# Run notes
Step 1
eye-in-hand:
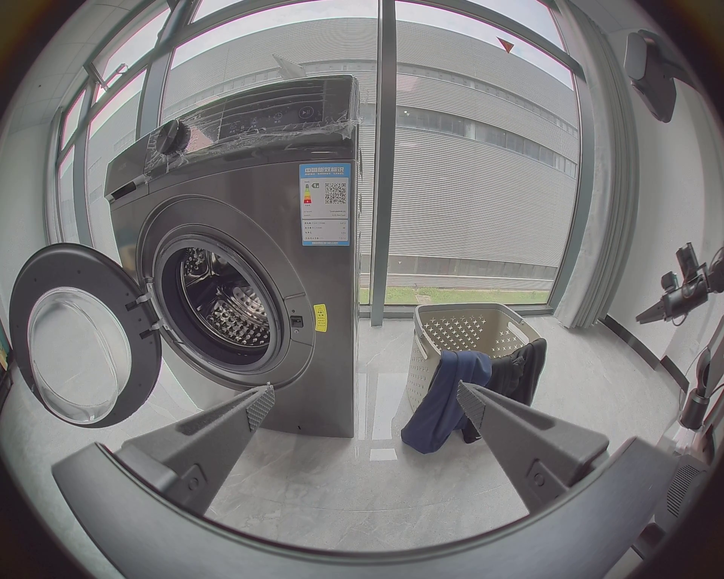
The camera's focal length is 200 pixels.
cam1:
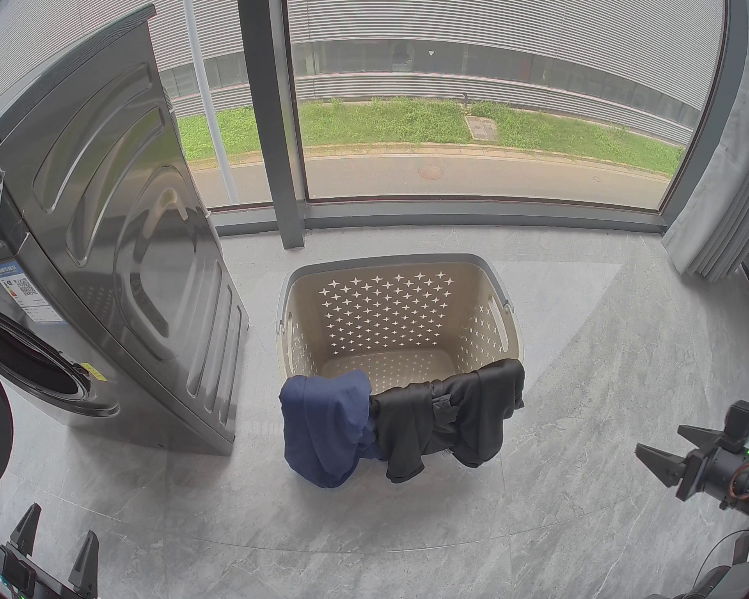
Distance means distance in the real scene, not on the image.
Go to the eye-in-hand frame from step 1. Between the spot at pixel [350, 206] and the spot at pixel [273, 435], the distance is 70.5 cm.
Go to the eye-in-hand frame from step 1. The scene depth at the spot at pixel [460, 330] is 67.5 cm.
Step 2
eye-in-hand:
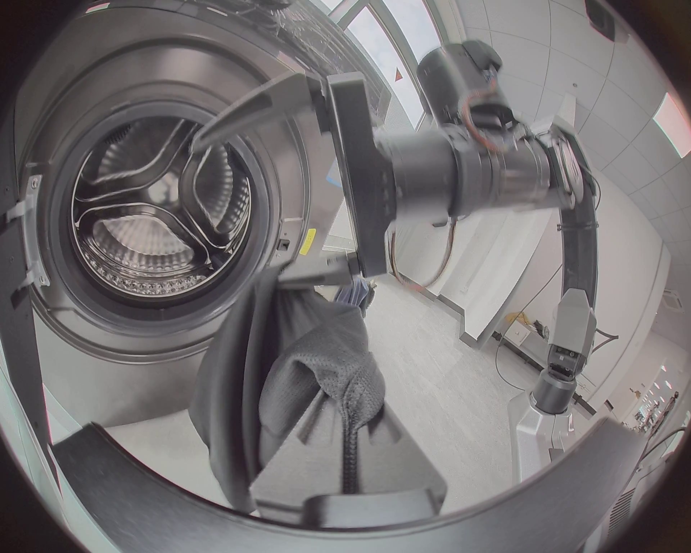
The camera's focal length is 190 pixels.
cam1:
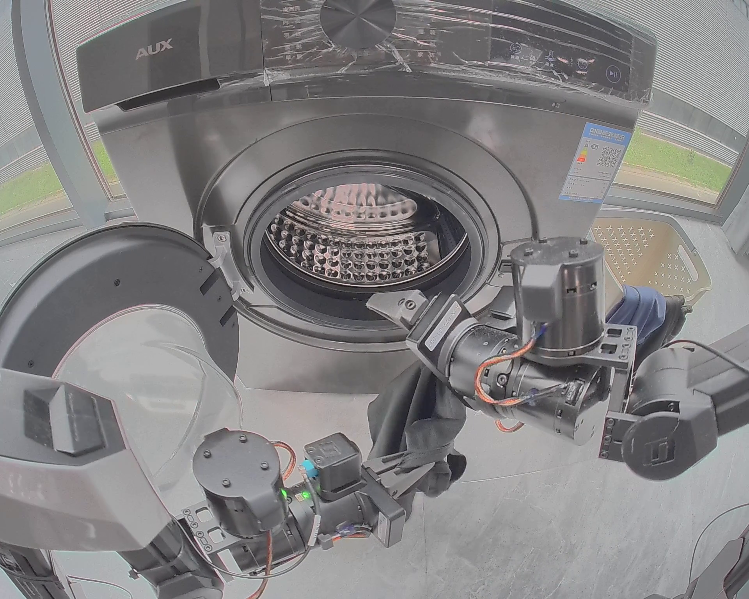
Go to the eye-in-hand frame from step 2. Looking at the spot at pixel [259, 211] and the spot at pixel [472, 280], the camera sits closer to the spot at pixel [259, 211].
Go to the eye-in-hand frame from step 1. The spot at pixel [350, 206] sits 24.4 cm from the camera.
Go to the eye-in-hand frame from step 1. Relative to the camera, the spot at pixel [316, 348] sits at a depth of 34.8 cm.
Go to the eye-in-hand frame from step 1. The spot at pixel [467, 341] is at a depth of 70.0 cm.
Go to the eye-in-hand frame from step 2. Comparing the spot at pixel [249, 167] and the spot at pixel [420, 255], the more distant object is the spot at pixel [420, 255].
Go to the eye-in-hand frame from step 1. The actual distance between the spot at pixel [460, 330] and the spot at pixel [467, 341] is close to 7.7 cm.
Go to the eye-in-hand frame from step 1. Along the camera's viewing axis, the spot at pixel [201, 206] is 24.3 cm out.
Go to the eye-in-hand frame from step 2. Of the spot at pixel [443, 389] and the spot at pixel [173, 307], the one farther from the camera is the spot at pixel [443, 389].
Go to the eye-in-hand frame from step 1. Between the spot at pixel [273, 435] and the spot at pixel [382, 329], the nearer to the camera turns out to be the spot at pixel [273, 435].
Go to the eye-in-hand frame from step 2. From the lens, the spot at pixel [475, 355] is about 130.4 cm away.
